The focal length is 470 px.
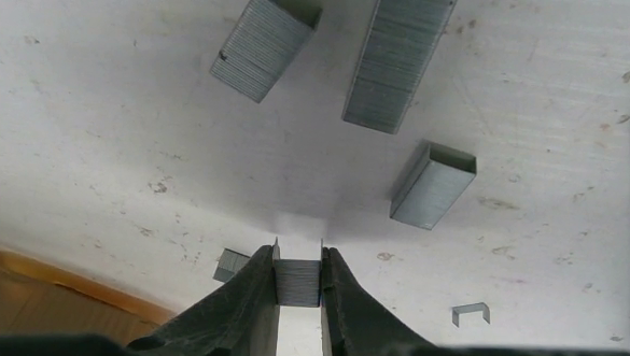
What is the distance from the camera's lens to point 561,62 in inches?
3.53

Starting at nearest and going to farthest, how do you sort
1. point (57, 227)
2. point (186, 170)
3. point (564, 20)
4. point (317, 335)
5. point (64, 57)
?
1. point (564, 20)
2. point (64, 57)
3. point (186, 170)
4. point (57, 227)
5. point (317, 335)

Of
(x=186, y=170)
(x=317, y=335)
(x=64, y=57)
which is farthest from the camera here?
(x=317, y=335)

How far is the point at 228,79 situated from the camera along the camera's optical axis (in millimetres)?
101

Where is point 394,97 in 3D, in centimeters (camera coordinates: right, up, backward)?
(1.6, 1.6, -9.5)

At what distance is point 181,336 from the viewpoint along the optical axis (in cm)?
7.5

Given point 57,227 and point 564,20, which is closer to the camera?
point 564,20

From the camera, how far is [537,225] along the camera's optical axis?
12.8 cm

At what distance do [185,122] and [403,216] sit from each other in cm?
6.4

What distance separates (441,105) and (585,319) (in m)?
0.111

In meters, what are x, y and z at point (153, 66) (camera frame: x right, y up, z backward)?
(-0.038, 0.026, -0.111)

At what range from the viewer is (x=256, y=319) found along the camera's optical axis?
8.9cm

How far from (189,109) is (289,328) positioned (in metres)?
0.138

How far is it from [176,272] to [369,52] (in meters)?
0.146

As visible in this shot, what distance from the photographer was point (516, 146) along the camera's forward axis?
0.108 meters

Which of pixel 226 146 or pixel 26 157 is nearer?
pixel 226 146

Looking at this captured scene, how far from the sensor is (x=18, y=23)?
0.359ft

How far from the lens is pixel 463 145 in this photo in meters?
0.111

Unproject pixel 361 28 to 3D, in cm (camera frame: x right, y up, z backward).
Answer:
(0.9, 2.9, -9.3)

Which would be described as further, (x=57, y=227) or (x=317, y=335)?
(x=317, y=335)

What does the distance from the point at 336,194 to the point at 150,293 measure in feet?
0.442

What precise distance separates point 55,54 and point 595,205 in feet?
0.458

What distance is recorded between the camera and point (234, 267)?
17.5 centimetres
